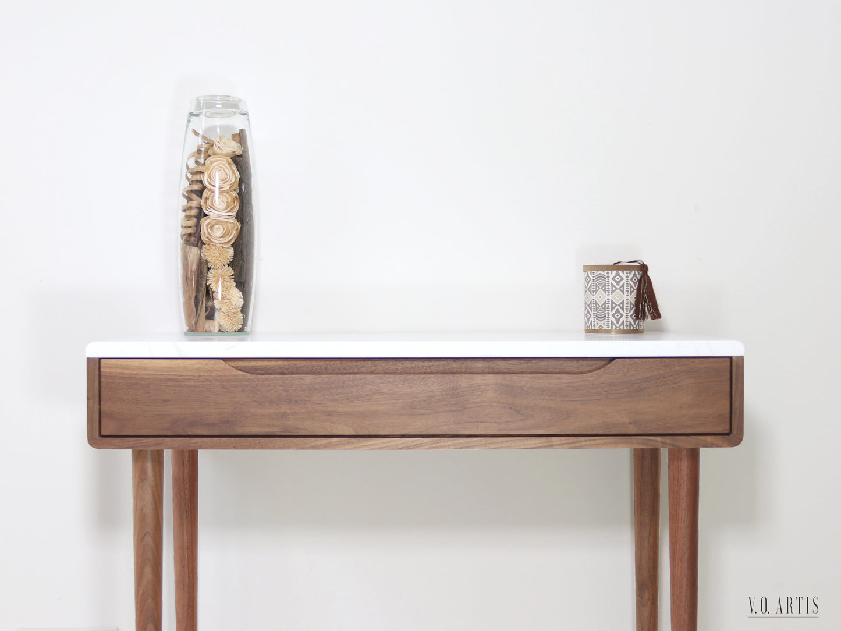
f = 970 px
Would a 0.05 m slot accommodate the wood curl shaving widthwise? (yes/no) yes
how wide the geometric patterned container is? Probably around 0.07 m.
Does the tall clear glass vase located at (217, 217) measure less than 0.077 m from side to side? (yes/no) no
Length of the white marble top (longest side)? Best guess, 0.82 m.
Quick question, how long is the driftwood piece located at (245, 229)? Probably 0.28 m.
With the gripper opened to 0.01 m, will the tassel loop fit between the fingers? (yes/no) no
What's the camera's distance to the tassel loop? It's roughly 1.39 m from the lens.
